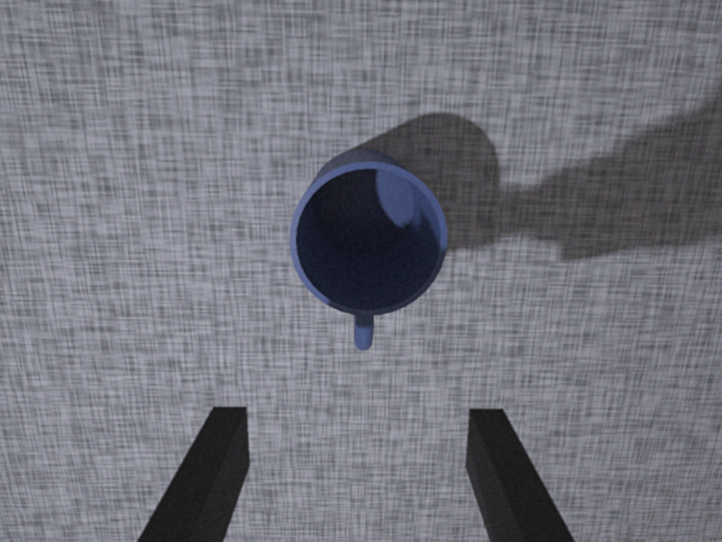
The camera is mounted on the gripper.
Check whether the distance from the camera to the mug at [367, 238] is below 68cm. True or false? true
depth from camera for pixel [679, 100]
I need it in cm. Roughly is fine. 31cm
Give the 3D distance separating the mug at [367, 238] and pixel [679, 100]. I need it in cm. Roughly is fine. 22cm
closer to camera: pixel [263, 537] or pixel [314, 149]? pixel [314, 149]
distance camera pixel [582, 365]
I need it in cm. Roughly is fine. 36cm
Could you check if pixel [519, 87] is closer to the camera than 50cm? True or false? true
